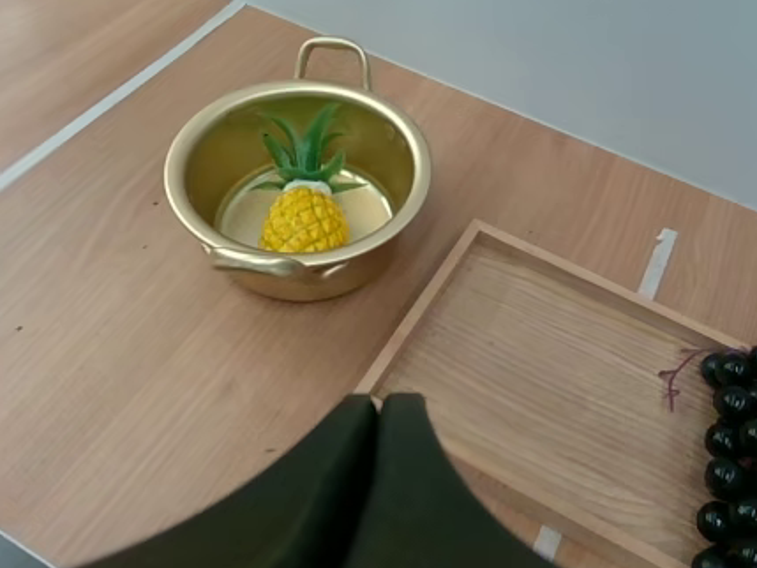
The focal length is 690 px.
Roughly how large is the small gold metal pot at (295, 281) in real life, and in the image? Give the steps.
True size ≈ 16.3 cm
Opposite edges: (239, 90), (371, 279)
Apparent size = √((371 − 239)² + (279 − 90)²) = 231 px
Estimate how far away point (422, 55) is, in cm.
60.7
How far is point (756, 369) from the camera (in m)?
0.410
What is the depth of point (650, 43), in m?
0.499
